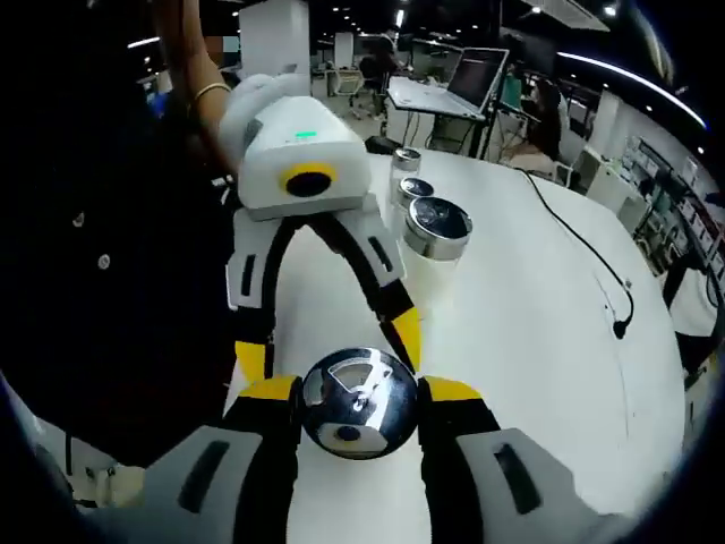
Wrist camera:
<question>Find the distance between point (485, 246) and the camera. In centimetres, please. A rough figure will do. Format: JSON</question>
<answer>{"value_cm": 33}</answer>
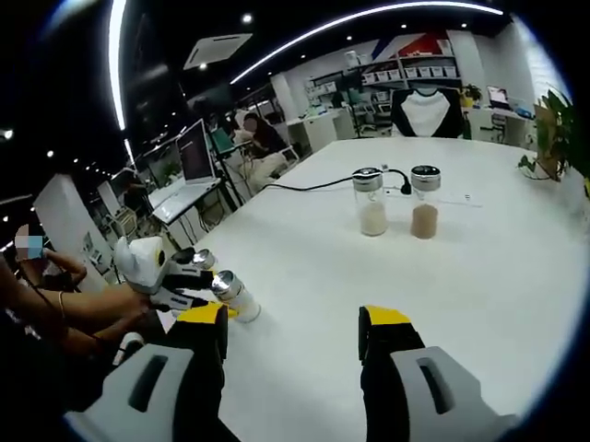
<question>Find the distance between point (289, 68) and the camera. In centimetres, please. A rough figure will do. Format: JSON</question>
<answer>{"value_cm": 459}</answer>
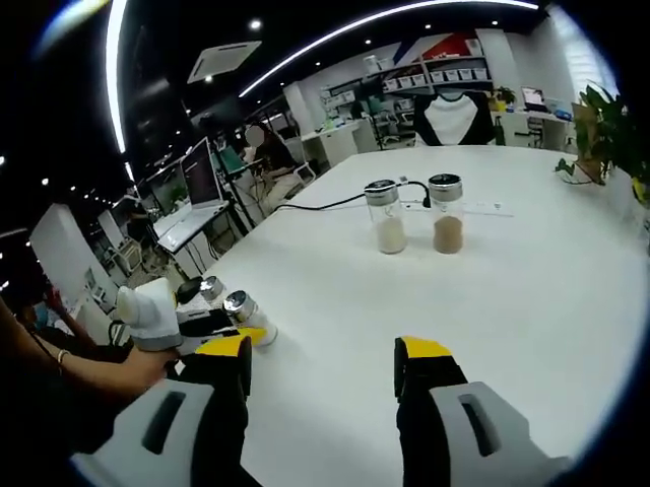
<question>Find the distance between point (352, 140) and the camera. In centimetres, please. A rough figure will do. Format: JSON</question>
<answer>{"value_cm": 328}</answer>
